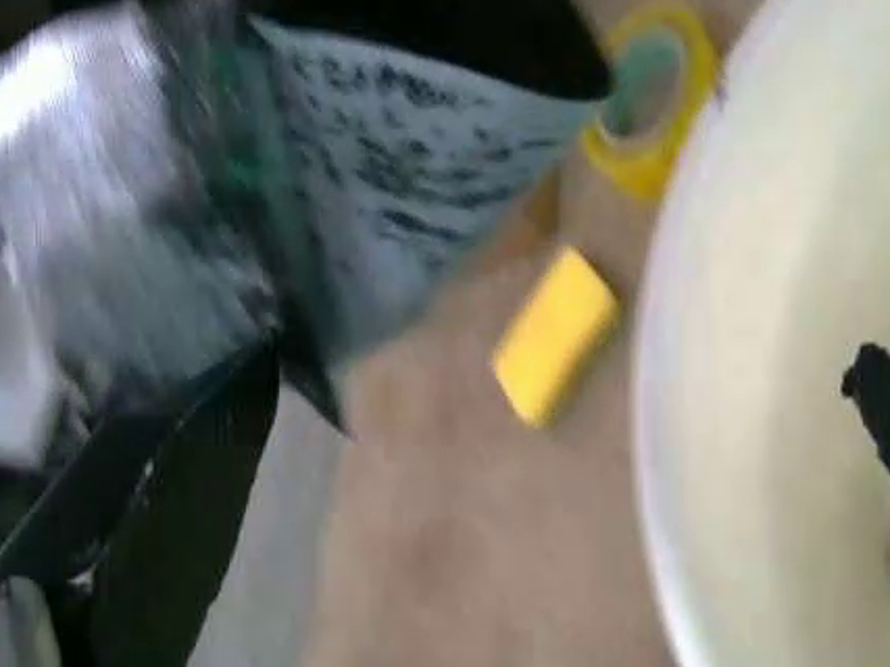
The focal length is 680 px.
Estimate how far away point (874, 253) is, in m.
0.29
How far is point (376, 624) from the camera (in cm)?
66.0
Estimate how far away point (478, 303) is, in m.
0.67
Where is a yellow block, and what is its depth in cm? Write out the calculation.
Position in the image: (555, 336)
Edges: (518, 314), (589, 361)
Size in pixels = √((589 - 518)² + (361 - 314)²) = 85 px
Real size ≈ 7.1 cm
Distance from the camera = focal length × real size / size in pixels = 680 × 7.1 / 85 = 56.8 cm
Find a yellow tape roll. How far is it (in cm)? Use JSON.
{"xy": [651, 92], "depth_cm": 57.7}
